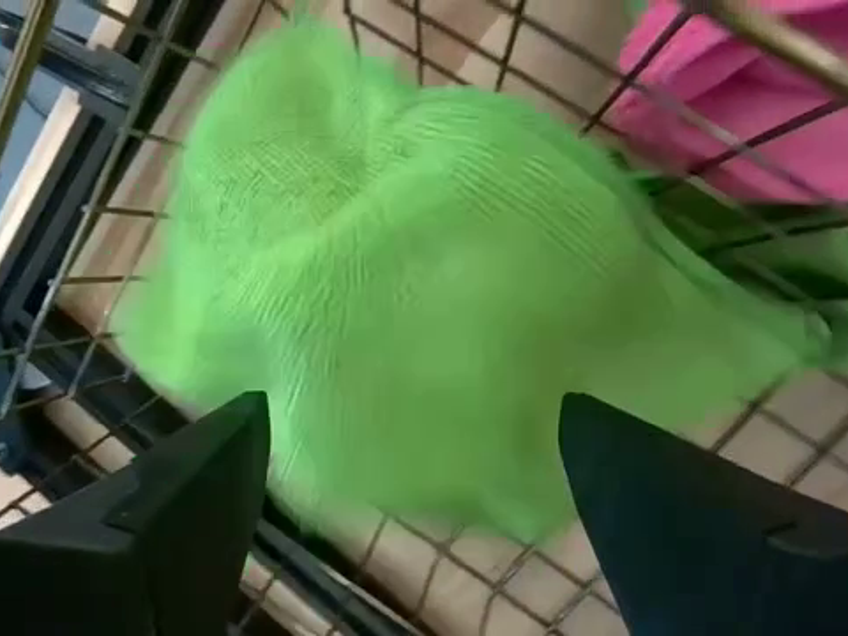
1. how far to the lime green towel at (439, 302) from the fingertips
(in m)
~0.046 metres
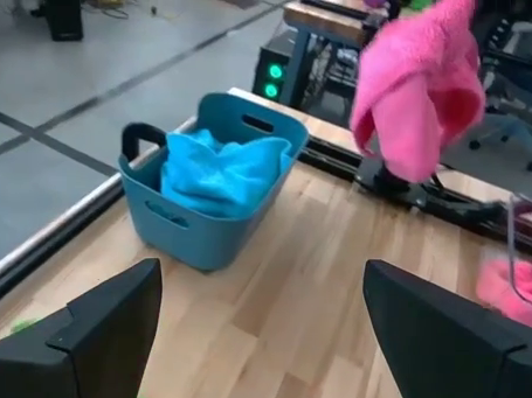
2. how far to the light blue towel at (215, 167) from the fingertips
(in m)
~0.436 metres
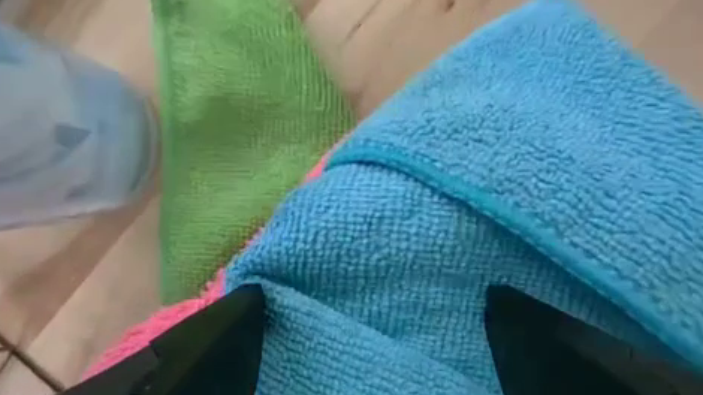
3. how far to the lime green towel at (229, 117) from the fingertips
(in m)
~0.084 metres
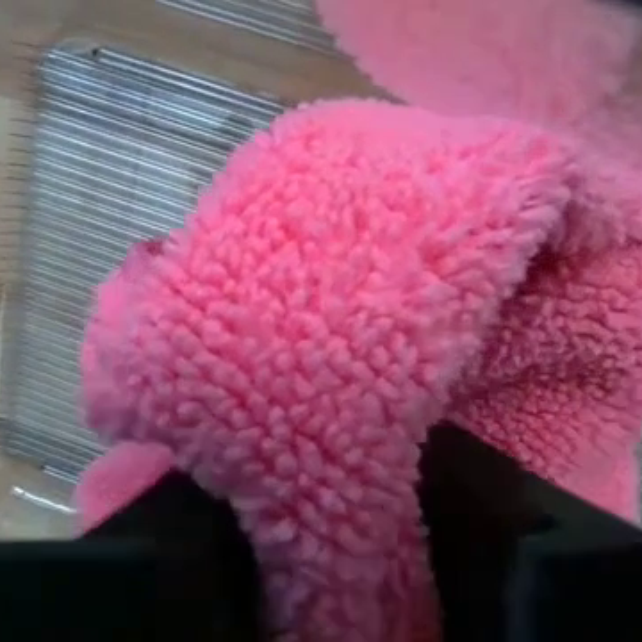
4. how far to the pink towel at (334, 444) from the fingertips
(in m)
~0.038 metres
